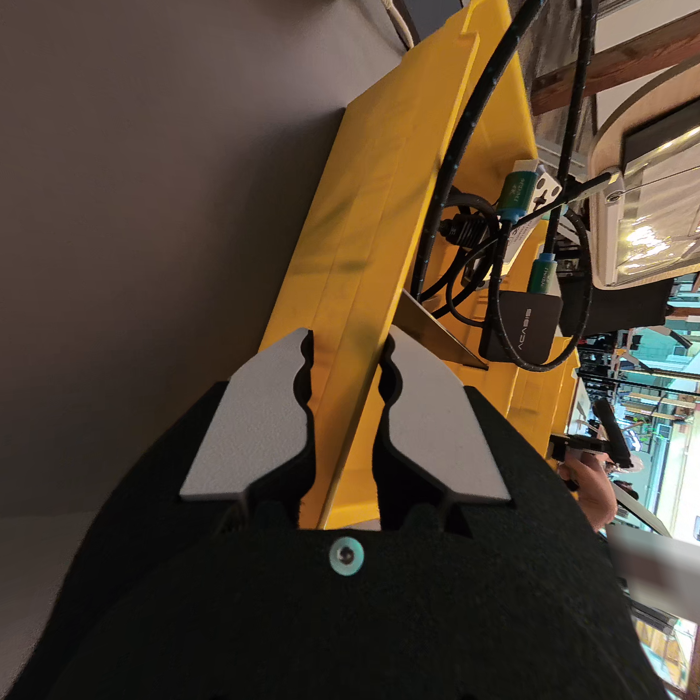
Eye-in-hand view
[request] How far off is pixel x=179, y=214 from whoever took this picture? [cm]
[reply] 14.6 centimeters.
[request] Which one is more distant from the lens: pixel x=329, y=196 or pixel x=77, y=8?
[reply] Pixel x=329, y=196.
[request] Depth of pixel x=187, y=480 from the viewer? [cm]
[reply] 6.4 centimeters.
